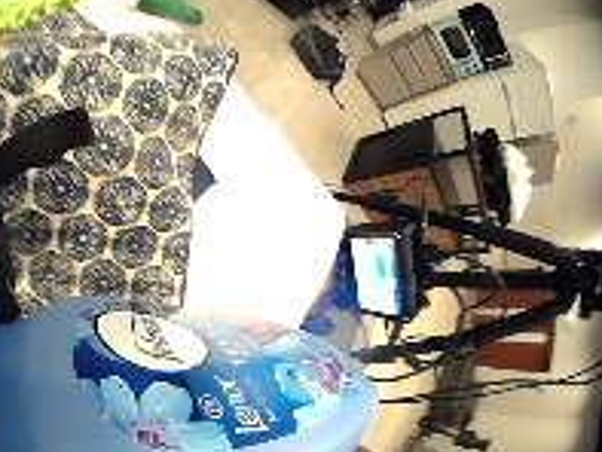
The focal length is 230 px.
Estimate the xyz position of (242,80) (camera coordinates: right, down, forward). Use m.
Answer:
(-0.237, -0.641, 0.888)

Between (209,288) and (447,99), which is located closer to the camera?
(209,288)

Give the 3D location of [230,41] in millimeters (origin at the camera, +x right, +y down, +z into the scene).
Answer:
(-293, -856, 847)

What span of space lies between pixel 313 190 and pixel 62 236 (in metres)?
0.28

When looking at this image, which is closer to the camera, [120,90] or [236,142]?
[120,90]

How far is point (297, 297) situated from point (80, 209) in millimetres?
241

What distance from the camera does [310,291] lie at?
28.8 cm

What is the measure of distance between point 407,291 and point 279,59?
4.047ft

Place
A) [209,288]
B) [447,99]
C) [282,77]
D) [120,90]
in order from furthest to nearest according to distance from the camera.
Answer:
1. [447,99]
2. [282,77]
3. [209,288]
4. [120,90]

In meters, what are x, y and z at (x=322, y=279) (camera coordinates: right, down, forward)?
(0.029, 0.071, 0.303)

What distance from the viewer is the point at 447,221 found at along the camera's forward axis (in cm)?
31.4

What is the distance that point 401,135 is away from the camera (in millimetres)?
1182

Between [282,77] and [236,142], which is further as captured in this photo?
[282,77]

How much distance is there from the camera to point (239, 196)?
0.23 metres

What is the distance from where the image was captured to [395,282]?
286 mm

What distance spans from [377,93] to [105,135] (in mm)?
2059

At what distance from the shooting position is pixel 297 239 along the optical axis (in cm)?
28.4

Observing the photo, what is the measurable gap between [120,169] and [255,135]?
0.16 m

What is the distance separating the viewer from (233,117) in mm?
235

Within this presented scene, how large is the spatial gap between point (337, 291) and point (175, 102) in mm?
295

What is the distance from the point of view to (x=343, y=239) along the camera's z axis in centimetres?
33.8

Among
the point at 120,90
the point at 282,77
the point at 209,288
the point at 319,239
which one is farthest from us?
the point at 282,77

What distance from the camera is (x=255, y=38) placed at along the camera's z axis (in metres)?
0.94
